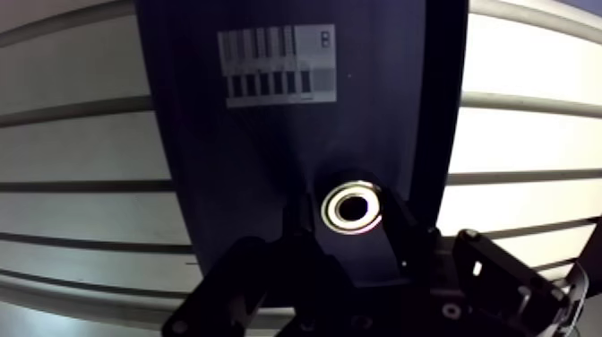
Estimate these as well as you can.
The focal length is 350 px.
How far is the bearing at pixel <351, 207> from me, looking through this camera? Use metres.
0.179 m from the camera.

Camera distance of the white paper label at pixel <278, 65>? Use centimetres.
Its depth is about 14.5 cm.

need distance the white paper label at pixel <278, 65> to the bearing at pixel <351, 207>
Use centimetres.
I get 8.2 cm.

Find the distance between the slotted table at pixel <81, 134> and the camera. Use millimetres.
Maybe 168 mm.

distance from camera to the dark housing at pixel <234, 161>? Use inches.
Approximately 6.7 in.

